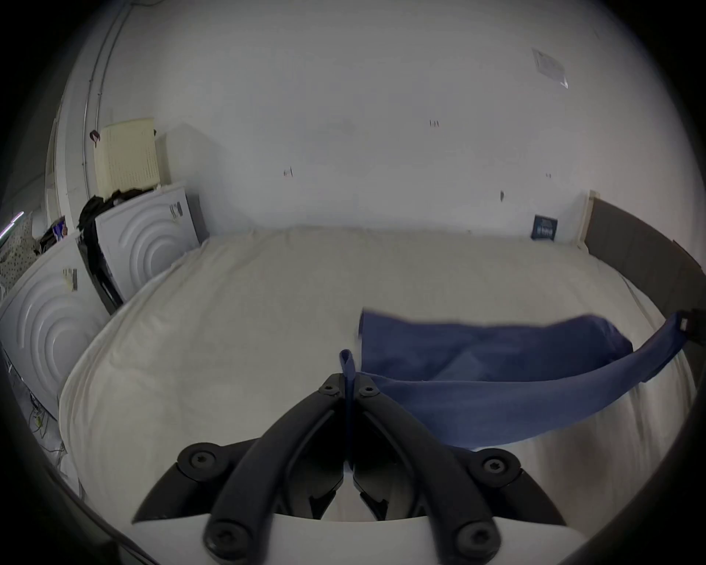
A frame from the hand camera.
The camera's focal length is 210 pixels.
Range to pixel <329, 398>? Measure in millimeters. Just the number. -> 82
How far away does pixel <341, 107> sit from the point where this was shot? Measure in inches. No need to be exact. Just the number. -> 26
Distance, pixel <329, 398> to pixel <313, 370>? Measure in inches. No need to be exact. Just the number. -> 9
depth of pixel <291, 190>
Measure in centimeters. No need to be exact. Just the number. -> 90
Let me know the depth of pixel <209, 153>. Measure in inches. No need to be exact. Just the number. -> 32
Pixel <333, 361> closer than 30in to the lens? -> yes
